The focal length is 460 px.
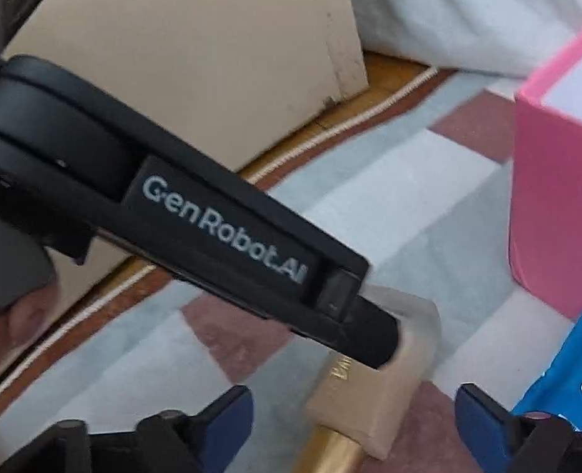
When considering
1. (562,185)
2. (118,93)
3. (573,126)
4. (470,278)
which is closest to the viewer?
(573,126)

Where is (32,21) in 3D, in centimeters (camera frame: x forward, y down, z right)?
(20.4, -11.8, -14.2)

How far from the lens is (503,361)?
0.187m

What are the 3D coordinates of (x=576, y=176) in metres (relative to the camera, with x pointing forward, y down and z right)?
(0.136, -0.023, 0.096)

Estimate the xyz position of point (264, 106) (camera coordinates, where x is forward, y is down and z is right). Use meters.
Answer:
(0.324, -0.093, -0.020)

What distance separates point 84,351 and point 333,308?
0.229 meters

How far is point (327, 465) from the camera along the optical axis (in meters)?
0.157

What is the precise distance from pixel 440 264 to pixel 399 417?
9.2 cm

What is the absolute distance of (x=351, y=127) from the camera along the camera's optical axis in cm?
33.6

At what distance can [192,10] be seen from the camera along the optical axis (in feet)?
0.844

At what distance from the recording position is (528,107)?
13.7cm

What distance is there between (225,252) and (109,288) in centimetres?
24.7

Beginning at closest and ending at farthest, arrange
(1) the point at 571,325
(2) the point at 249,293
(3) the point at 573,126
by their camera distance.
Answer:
(2) the point at 249,293 → (3) the point at 573,126 → (1) the point at 571,325

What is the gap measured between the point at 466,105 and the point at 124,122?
0.302 meters

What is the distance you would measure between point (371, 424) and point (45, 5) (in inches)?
10.15

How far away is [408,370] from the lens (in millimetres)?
173

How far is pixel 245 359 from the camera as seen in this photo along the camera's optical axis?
9.08 inches

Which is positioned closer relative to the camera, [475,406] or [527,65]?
[475,406]

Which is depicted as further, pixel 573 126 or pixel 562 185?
pixel 562 185

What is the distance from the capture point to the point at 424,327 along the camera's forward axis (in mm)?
181

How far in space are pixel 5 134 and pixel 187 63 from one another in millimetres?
231

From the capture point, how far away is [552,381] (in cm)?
15.2

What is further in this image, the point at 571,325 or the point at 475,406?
the point at 571,325
